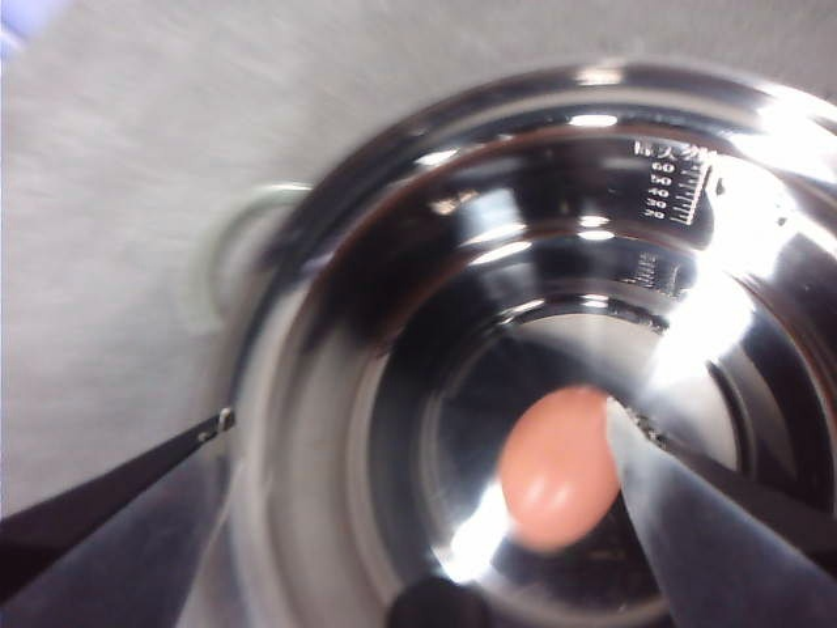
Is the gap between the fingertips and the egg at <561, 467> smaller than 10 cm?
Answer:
Yes
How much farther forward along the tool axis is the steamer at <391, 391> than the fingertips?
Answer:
About 10.5 cm
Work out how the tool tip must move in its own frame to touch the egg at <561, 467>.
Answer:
Right by 4.5 cm / down by 5.0 cm / forward by 5.3 cm
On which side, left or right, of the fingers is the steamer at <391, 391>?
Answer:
Left
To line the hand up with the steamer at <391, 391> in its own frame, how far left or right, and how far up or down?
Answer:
Left by 1.5 cm / down by 4.9 cm
